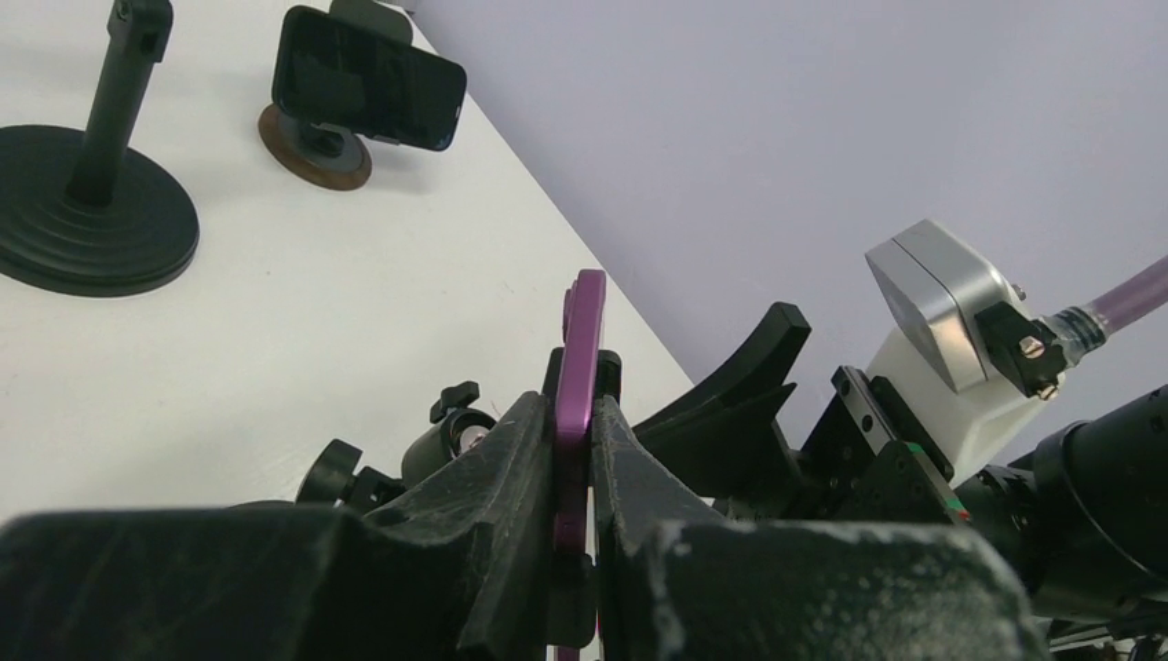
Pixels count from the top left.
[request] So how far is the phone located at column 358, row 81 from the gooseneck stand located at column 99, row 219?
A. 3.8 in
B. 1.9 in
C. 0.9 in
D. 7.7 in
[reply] D. 7.7 in
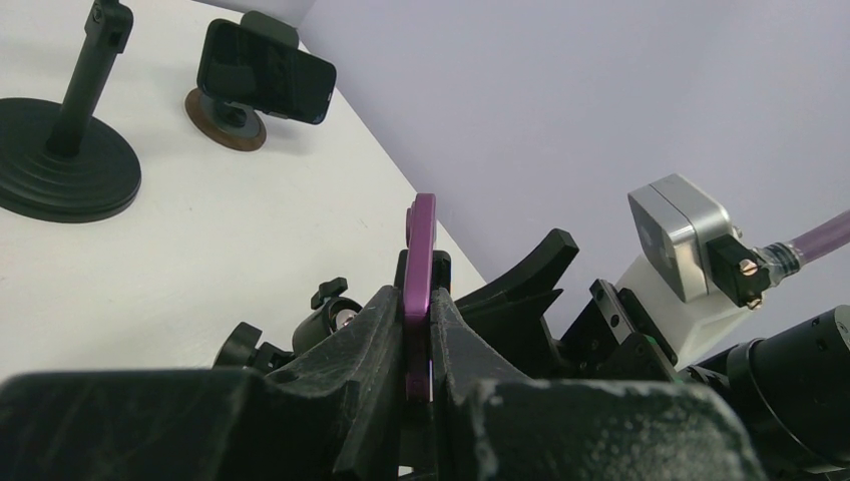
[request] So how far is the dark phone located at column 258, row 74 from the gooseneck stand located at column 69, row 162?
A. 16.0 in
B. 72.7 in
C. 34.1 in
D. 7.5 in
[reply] D. 7.5 in
